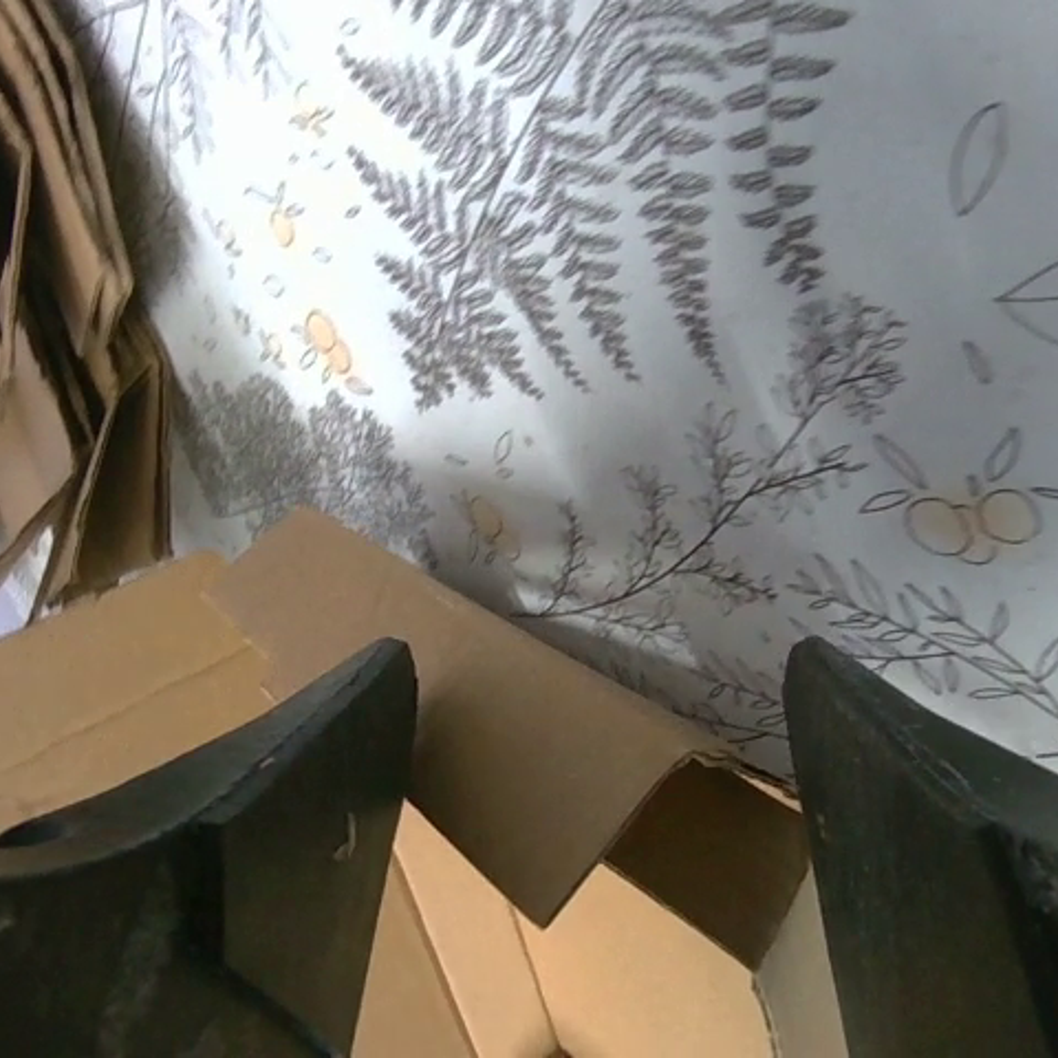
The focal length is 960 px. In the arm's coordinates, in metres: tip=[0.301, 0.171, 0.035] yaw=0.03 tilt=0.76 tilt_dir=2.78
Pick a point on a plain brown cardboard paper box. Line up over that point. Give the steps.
Plain brown cardboard paper box: pixel (585, 794)
Spot straight below the gripper: (599, 656)
Gap right in the image: about 0.014 m
Gap up in the image: about -0.006 m
Image right, in the arm's axes = (cos(yaw), sin(yaw)) = (cos(0.03), sin(0.03)) = (1.000, 0.030)
Image up, in the arm's axes = (-sin(yaw), cos(yaw)) = (-0.030, 1.000)
Move = gap right * image right + gap up * image up = 0.014 * (1.000, 0.030) + (-0.006) * (-0.030, 1.000) = (0.014, -0.006) m
Target = tip + move = (0.301, 0.171) + (0.014, -0.006) = (0.315, 0.165) m
Length of the move = sqrt(0.014^2 + (-0.006)^2) = 0.015 m
Lined up to begin with (within 0.02 m)? 0.015 < 0.02, so yes
